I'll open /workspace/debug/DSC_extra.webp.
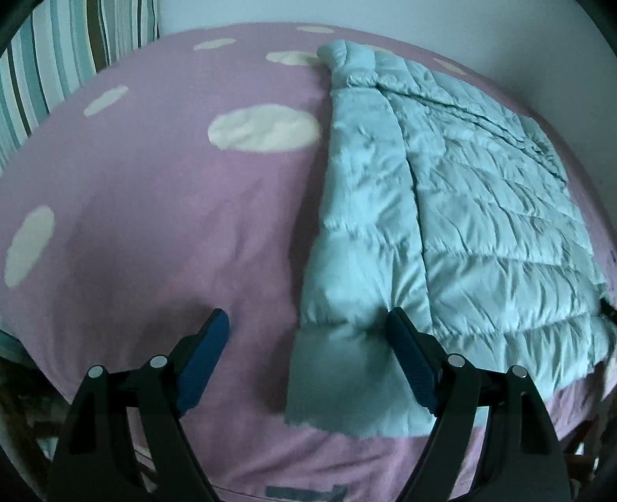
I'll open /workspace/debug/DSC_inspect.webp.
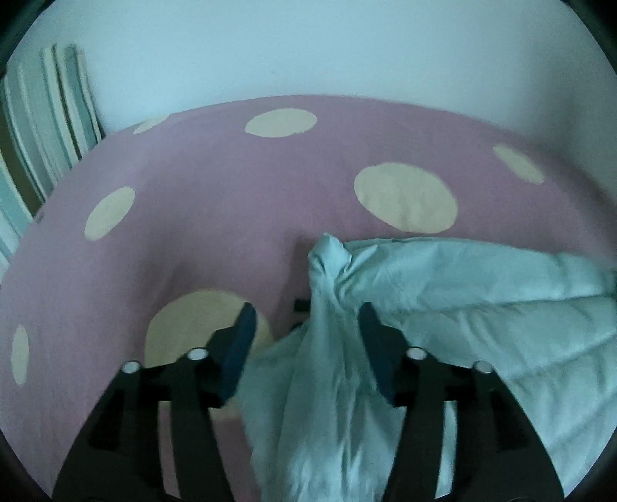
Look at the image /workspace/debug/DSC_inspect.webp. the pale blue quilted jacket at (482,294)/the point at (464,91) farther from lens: the point at (464,91)
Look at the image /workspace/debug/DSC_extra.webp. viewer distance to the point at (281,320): 0.130m
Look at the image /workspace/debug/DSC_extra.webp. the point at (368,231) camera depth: 0.136m
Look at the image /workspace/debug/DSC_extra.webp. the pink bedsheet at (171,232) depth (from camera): 0.150m
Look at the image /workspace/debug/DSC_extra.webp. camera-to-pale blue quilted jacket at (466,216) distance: 0.139m
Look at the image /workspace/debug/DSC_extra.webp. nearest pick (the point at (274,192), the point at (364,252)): the point at (364,252)
